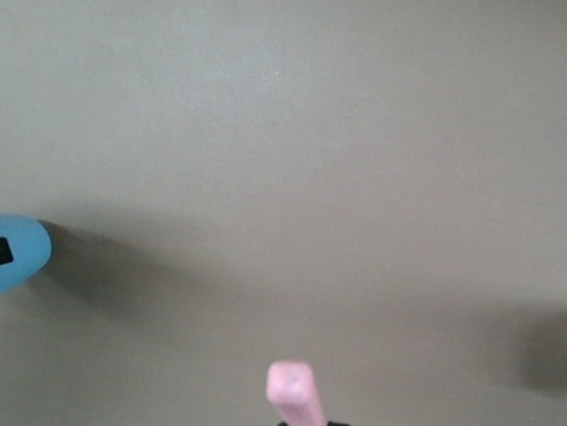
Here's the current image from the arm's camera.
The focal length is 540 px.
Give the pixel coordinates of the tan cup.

can't see any tan cup

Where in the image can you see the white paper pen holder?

not in view

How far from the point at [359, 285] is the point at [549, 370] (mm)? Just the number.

195

